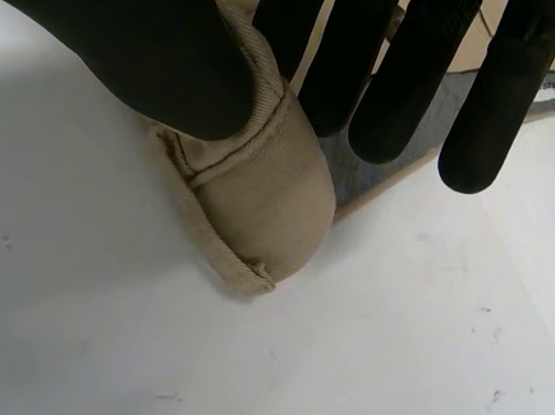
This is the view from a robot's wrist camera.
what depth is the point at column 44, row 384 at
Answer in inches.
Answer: About 4.9 in.
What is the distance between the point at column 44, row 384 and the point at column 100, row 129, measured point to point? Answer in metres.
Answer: About 0.068 m.
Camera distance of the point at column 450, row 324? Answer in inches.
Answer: About 7.9 in.
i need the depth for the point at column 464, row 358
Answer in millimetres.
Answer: About 199 mm.
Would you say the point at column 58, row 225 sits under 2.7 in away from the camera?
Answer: Nope.
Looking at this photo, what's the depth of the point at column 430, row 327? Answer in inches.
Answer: About 7.7 in.
